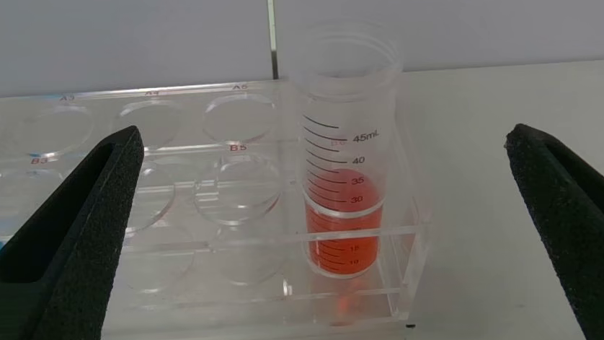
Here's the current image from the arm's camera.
Is point column 414, row 206 or point column 430, row 120 the nearer one? Reply in plain English.
Of point column 414, row 206 and point column 430, row 120, the shallower in depth is point column 414, row 206.
If I'm looking through this camera, how far away is point column 427, row 283? Reply in plain English.
The estimated depth of point column 427, row 283 from the camera is 22 cm.
Of point column 384, row 297 and point column 285, row 159, which lies nearer to the camera? Reply in plain English.
Checking point column 384, row 297 against point column 285, row 159, the one with less depth is point column 384, row 297.
Give me the depth of point column 305, row 283. Reply in plain English.
The camera sees point column 305, row 283 at a depth of 22 cm.
Please estimate how far point column 384, row 297 lies from point column 229, row 262. Reply in plain English.
distance from point column 384, row 297 to point column 229, row 262 is roughly 7 cm
